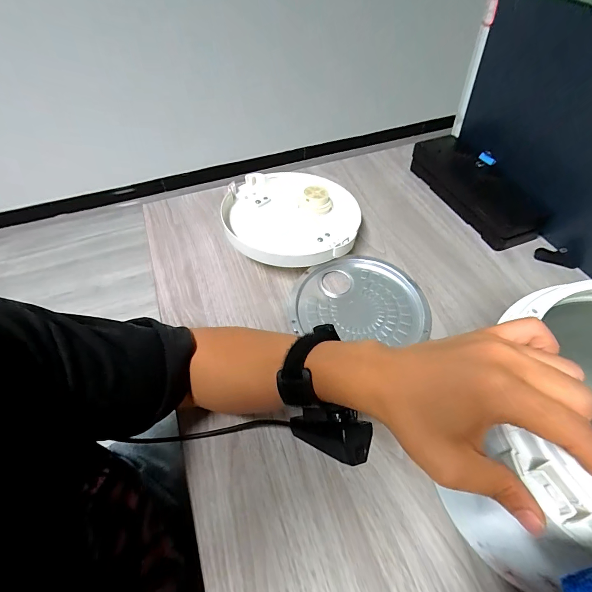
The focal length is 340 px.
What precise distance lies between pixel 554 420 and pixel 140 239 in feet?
5.53

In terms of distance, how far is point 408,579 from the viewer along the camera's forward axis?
0.29 metres

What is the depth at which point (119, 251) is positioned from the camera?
1.58 m

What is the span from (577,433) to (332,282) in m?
0.35

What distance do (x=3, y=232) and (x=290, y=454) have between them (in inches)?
79.89

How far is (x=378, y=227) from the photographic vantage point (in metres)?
0.55

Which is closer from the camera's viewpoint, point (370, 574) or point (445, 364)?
point (445, 364)

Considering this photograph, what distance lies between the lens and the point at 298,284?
48.7 cm

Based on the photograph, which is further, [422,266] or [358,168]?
[358,168]

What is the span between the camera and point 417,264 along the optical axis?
1.686ft

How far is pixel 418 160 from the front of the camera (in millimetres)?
645

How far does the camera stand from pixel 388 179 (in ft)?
2.08

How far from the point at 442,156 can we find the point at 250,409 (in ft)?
1.84

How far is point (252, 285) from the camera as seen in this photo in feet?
1.63

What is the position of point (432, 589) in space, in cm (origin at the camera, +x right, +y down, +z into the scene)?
(11.7, 25.0, 29.2)

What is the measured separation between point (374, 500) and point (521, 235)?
0.44 metres

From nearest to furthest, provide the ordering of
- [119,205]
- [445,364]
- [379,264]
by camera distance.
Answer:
1. [445,364]
2. [379,264]
3. [119,205]

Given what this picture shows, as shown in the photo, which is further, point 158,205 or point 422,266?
point 158,205

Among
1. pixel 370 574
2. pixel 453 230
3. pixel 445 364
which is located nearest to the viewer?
pixel 445 364

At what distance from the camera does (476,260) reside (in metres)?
0.52

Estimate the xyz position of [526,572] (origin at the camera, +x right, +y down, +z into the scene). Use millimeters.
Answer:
(168, 202, 250)

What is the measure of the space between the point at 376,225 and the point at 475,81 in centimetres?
27.9

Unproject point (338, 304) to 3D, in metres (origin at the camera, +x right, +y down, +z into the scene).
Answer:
(0.058, 0.011, 0.472)
